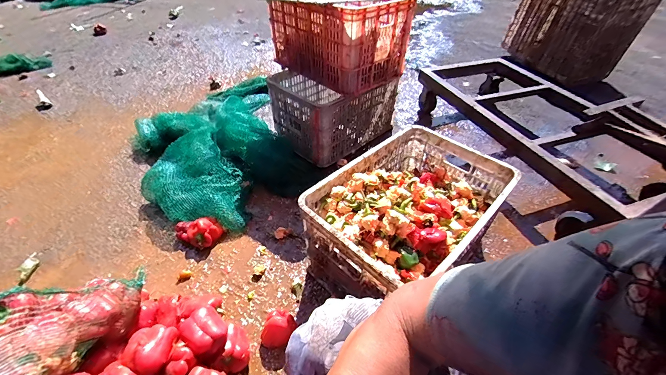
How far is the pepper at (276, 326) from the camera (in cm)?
73.0
